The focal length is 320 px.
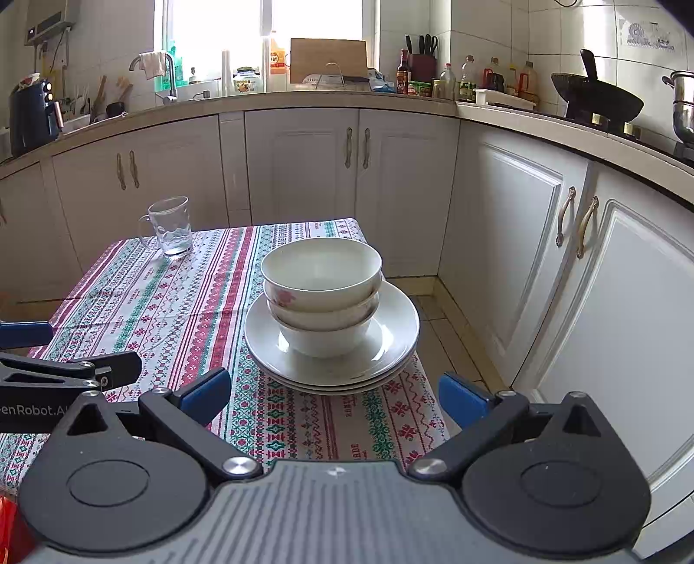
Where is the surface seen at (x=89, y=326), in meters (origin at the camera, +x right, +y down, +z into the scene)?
(-0.374, 0.044, 0.383)

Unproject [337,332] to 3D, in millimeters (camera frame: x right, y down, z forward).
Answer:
(0, 32, 298)

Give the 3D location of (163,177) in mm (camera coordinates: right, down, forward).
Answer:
(-633, -440, 1002)

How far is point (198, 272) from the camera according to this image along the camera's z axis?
50.4 centimetres

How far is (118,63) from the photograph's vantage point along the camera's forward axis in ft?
3.29

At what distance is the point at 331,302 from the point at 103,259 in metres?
0.57

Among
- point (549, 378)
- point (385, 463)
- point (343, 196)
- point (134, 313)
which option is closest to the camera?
point (385, 463)

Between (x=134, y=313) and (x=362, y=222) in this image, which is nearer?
(x=134, y=313)

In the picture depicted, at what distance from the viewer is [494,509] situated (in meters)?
0.04

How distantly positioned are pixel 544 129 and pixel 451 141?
544mm

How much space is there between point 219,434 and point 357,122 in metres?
1.05

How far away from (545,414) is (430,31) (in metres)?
1.75

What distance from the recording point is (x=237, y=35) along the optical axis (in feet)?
3.76

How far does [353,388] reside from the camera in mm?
283

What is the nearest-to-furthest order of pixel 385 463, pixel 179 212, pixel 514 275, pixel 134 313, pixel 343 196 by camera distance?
pixel 385 463
pixel 134 313
pixel 179 212
pixel 514 275
pixel 343 196

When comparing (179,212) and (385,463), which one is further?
(179,212)

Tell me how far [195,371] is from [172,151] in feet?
3.17

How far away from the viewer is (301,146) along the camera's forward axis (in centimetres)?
102.8

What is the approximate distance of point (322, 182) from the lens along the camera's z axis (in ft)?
3.65

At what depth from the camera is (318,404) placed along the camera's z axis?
0.30 m

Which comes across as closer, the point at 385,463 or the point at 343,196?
the point at 385,463

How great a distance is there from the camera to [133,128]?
84.8cm

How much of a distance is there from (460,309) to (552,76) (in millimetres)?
929
